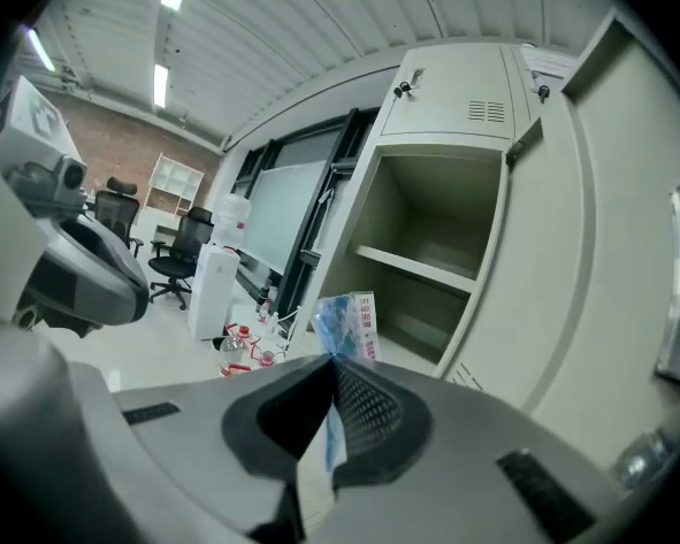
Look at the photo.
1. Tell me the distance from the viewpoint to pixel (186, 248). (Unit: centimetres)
180.3
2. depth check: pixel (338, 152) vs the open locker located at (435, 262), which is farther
pixel (338, 152)
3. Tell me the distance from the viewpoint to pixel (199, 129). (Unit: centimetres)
258.5
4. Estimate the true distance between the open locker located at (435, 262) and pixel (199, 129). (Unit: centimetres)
516.1
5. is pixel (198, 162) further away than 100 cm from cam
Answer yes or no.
Yes
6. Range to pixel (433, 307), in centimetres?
57.9
